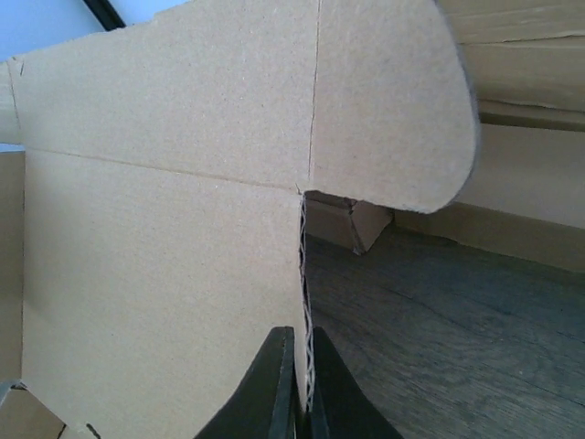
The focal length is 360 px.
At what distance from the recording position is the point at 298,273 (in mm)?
103

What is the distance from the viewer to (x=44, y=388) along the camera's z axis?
261mm

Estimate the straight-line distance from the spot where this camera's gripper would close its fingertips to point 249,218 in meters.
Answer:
0.04

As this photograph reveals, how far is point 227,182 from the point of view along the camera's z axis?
12.0 cm

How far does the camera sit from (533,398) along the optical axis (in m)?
0.23

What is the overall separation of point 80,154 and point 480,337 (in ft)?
0.96

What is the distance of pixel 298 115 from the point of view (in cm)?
9.6

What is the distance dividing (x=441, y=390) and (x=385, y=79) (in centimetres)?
24.8

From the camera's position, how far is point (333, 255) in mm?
352

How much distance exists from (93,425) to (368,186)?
236 millimetres

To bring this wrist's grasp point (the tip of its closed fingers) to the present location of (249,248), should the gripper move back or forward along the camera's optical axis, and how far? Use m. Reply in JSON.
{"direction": "forward", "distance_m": 0.021}

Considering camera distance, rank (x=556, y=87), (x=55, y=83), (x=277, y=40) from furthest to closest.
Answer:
1. (x=556, y=87)
2. (x=55, y=83)
3. (x=277, y=40)

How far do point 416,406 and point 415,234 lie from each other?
0.481 feet

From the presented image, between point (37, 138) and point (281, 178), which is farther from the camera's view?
point (37, 138)

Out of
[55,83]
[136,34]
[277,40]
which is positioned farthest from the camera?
[55,83]

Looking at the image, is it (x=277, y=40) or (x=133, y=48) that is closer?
(x=277, y=40)

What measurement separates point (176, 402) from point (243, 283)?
79mm

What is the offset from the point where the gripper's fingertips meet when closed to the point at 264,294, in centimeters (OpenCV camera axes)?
(-1.0, -1.1, 1.9)

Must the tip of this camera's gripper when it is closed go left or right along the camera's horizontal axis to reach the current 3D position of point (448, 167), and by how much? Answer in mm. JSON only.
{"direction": "right", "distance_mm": 29}

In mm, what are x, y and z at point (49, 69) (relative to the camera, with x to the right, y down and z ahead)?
(-132, -82, 194)

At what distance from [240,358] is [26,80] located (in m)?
0.22

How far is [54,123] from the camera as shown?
0.21m

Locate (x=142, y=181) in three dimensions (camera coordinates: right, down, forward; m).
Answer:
(-0.065, -0.017, 0.156)

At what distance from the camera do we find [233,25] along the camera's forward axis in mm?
105

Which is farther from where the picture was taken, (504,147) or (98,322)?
(504,147)

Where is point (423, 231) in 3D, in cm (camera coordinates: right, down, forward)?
(12.3, 1.1, 32.8)

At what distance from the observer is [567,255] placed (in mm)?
259
